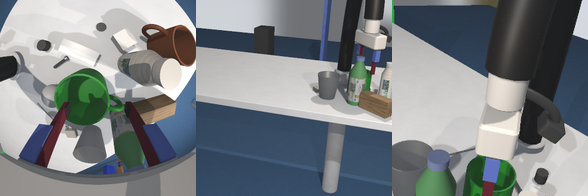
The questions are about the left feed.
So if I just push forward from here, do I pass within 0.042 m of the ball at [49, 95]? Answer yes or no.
no
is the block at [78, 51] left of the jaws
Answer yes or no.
yes
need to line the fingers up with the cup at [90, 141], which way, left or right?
left
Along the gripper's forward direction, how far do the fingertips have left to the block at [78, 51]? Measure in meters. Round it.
0.09 m
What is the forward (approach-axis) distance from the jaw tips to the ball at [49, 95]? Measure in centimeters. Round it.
5 cm
